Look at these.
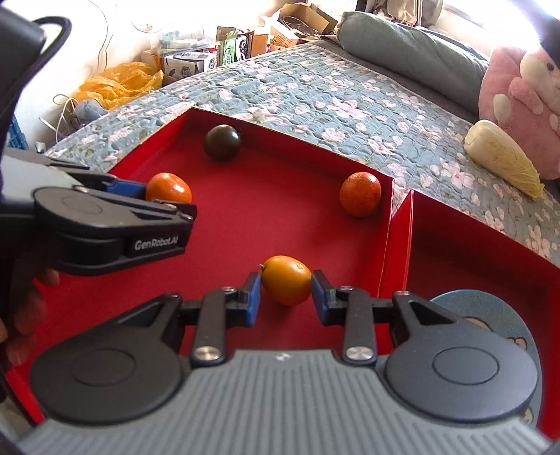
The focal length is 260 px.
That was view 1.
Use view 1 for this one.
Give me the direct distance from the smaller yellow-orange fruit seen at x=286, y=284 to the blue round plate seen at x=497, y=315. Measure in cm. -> roughly 19.6 cm
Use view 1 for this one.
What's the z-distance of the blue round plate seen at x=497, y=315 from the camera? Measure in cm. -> roughly 15.9 cm
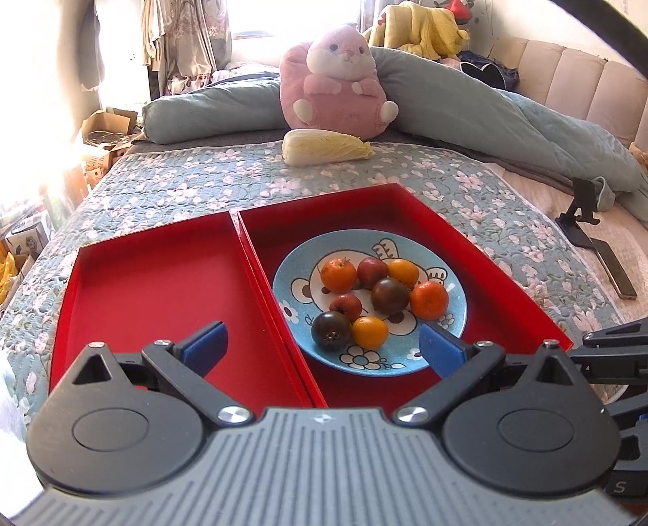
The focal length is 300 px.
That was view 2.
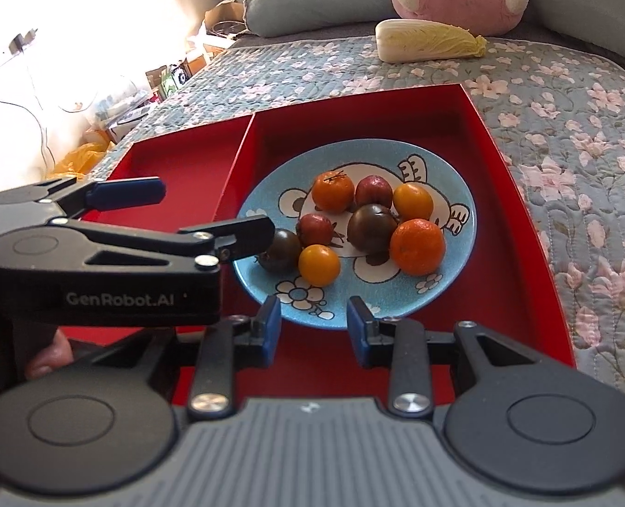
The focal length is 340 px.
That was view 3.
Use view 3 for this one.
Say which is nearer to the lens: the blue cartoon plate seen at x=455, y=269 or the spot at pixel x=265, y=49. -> the blue cartoon plate seen at x=455, y=269
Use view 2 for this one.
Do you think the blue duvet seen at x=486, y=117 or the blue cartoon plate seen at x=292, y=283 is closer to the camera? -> the blue cartoon plate
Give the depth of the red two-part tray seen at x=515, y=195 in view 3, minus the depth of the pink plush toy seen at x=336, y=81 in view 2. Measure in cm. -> -49.2 cm
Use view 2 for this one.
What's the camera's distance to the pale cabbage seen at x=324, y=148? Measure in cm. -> roughly 62.4 cm
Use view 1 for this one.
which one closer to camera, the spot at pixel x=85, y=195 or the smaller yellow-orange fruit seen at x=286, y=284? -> the spot at pixel x=85, y=195
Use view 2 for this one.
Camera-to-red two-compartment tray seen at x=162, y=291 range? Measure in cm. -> roughly 32.5 cm
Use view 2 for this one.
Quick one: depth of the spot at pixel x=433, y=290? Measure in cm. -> roughly 29.3 cm
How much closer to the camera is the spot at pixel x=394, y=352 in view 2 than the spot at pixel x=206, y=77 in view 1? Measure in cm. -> 12.4 cm
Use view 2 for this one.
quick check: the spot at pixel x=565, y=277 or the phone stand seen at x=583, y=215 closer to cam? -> the spot at pixel x=565, y=277
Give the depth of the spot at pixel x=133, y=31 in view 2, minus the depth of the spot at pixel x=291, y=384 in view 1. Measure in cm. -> 149.2 cm
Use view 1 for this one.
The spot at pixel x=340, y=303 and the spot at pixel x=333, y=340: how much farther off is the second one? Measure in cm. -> roughly 6.5 cm
